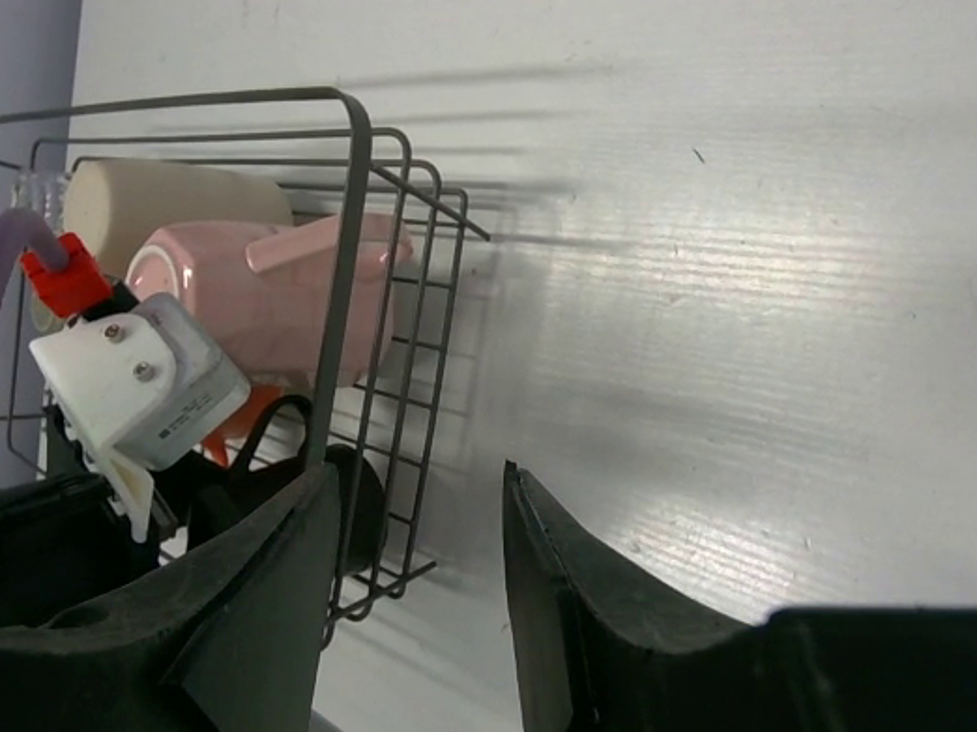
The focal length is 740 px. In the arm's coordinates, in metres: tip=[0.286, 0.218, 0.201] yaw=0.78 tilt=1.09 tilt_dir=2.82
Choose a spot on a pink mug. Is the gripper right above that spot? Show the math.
Pink mug: pixel (251, 279)
Spot straight below the gripper: (743, 452)
Gap right in the image ~ -0.167 m
Gap up in the image ~ 0.073 m
Image right, in the arm's axes = (cos(yaw), sin(yaw)) = (cos(0.78), sin(0.78)) = (0.711, 0.703)
Image up, in the arm's axes = (-sin(yaw), cos(yaw)) = (-0.703, 0.711)
Move = gap right * image right + gap up * image up = -0.167 * (0.711, 0.703) + 0.073 * (-0.703, 0.711) = (-0.170, -0.065) m
New position = tip + move = (0.286, 0.218) + (-0.170, -0.065) = (0.116, 0.153) m
Distance to move = sqrt((-0.170)**2 + (-0.065)**2) = 0.182 m
Lined up (within 0.02 m)? 0.182 >= 0.02, so no
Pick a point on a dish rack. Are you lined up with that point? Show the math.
Dish rack: pixel (330, 173)
Spot straight below the gripper: (743, 452)
Gap right in the image ~ -0.240 m
Gap up in the image ~ 0.163 m
Image right, in the arm's axes = (cos(yaw), sin(yaw)) = (cos(0.78), sin(0.78)) = (0.711, 0.703)
Image up, in the arm's axes = (-sin(yaw), cos(yaw)) = (-0.703, 0.711)
Move = gap right * image right + gap up * image up = -0.240 * (0.711, 0.703) + 0.163 * (-0.703, 0.711) = (-0.285, -0.053) m
New position = tip + move = (0.286, 0.218) + (-0.285, -0.053) = (0.001, 0.165) m
Distance to move = sqrt((-0.285)**2 + (-0.053)**2) = 0.290 m
Lined up (within 0.02 m)? 0.290 >= 0.02, so no
